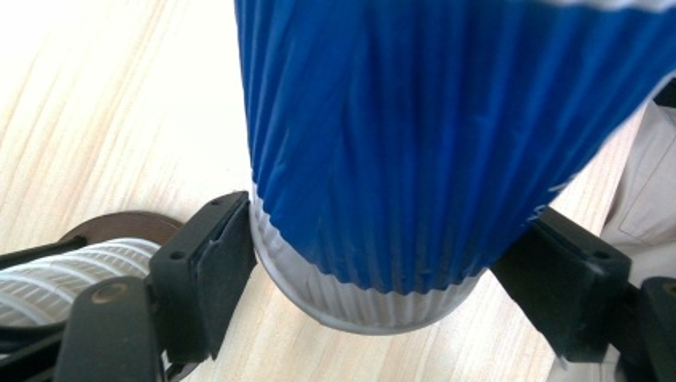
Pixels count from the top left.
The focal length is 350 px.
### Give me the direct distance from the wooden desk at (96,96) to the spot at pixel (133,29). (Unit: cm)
4.7 centimeters

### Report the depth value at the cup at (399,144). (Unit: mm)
52 millimeters

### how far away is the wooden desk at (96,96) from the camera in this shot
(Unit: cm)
20.9 centimeters

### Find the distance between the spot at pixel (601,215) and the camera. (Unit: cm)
23.0 centimeters

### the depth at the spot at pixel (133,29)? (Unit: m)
0.210 meters

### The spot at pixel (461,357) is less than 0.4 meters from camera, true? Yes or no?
yes

